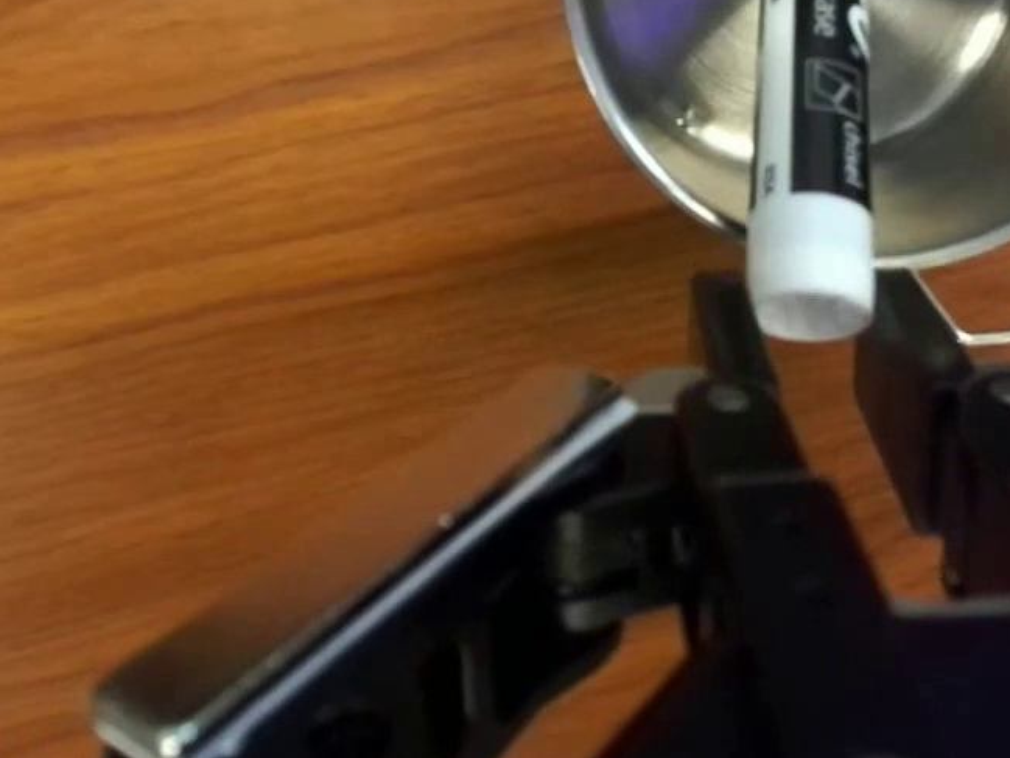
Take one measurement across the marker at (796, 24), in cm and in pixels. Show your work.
True span: about 1.6 cm
Edge pixels: (758, 24), (867, 24)
Span in pixels = 867 - 758 = 109 px
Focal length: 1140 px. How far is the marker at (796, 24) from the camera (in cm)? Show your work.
Distance from the camera = focal length * true span / span in pixels = 1140 * 1.6 / 109 = 16.7 cm
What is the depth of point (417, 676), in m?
0.092
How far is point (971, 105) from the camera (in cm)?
21.9
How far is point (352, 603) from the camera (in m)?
0.093
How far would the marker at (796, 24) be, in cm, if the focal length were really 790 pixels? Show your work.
Distance from the camera = focal length * true span / span in pixels = 790 * 1.6 / 109 = 11.6 cm
